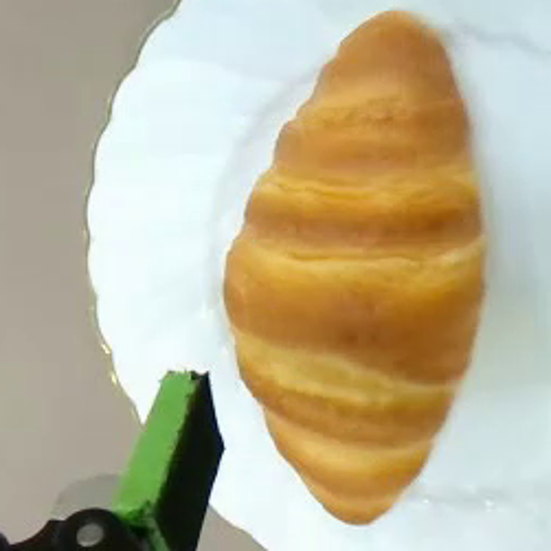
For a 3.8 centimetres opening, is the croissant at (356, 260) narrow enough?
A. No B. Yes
A
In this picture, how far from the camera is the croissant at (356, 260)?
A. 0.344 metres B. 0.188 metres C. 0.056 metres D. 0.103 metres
B
